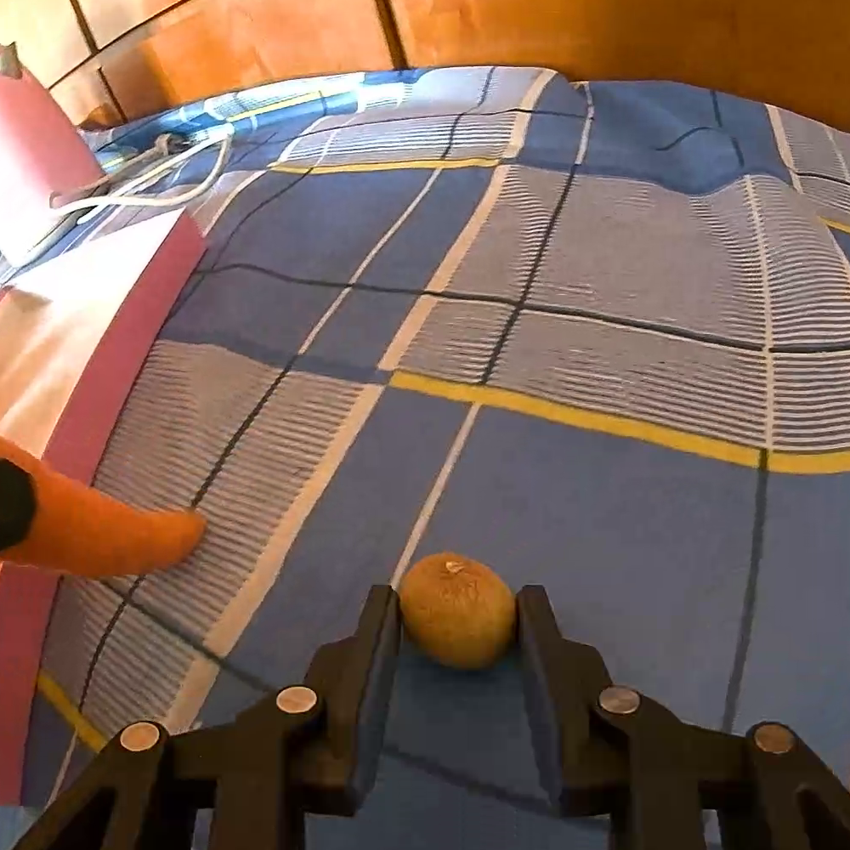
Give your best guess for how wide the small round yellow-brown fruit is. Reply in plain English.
The small round yellow-brown fruit: about 28 mm.
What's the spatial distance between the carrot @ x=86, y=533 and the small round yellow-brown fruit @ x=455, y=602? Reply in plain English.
My estimate is 90 mm.
